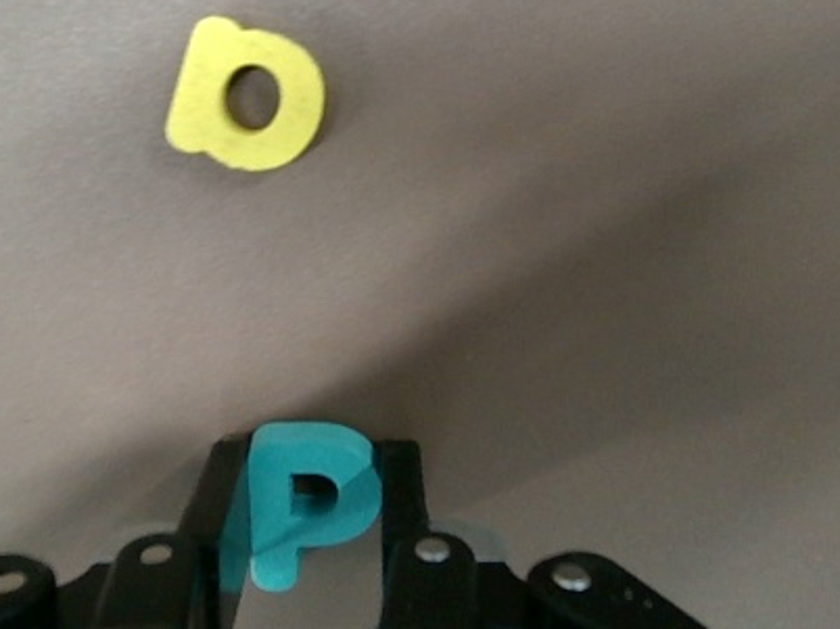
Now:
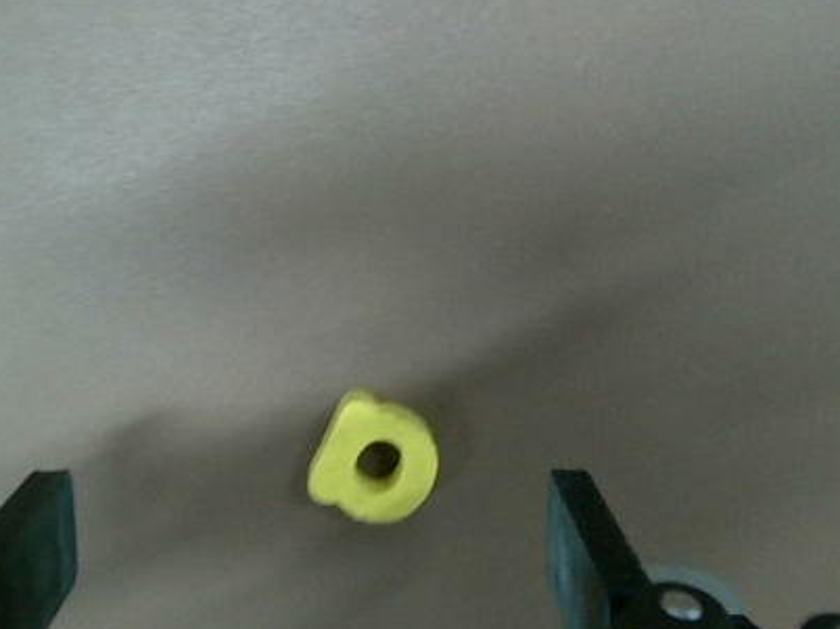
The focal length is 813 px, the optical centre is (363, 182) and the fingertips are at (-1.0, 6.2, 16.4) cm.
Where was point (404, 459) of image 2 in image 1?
[283, 90]
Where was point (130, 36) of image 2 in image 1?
out of view
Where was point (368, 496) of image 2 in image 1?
[241, 138]
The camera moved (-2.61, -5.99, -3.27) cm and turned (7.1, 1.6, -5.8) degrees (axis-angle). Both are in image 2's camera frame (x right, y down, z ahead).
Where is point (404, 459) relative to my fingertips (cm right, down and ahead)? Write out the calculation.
In image 1: (283, 90)
Lens distortion: small
With the camera's turn undone = (283, 90) rotated by (-7.1, -1.6, 5.8) degrees = (265, 182)
Shift in y = 182 − 459 = -277 px
Pixels from centre = 182 − 182 = 0 px
Depth = (focal length × move down − pixels from centre × move ahead) / shift = (813 × (-5.99) − 0 × (-3.27)) / (-277) = (-4869.87 − 0) / (-277) = -4869.87 / (-277) = 17.6 cm
Right of the camera = (x − centre x) × depth / focal length = (404 − 363) × 17.6 / 813 = 0.9 cm
Down from the camera = (y − centre y) × depth / focal length = (459 − 182) × 17.6 / 813 = 6.0 cm
Offset = (right, down, depth) − fingertips = (0.9, 6.0, 17.6) − (-1.0, 6.2, 16.4) = (1.9, -0.2, 1.2) cm
Is that point where the fingertips would close? maybe
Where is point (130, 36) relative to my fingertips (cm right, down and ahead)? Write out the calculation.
In image 1: out of view, so can't triangulate
Estimated depth ≈ 17.4 cm
Right of the camera = (x − centre x) × depth / focal length = (130 − 363) × 17.4 / 813 = -5.0 cm
Down from the camera = (y − centre y) × depth / focal length = (36 − 182) × 17.4 / 813 = -3.1 cm
Offset = (right, down, depth) − fingertips = (-5.0, -3.1, 17.4) − (-1.0, 6.2, 16.4) = (-4.0, -9.3, 1.0) cm
Is that point where the fingertips would close? no
